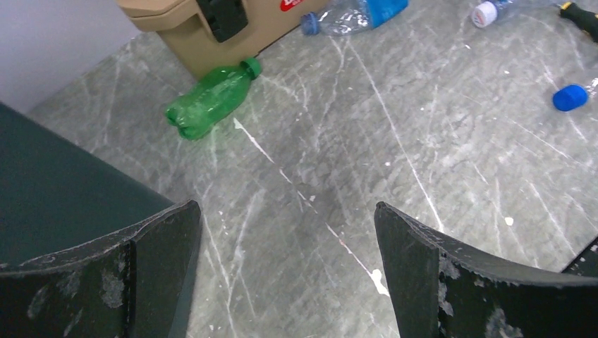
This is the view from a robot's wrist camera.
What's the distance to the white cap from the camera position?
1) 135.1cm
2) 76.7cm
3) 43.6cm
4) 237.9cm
3

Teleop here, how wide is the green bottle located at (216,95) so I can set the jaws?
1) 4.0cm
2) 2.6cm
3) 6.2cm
3

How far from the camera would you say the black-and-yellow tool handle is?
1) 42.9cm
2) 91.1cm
1

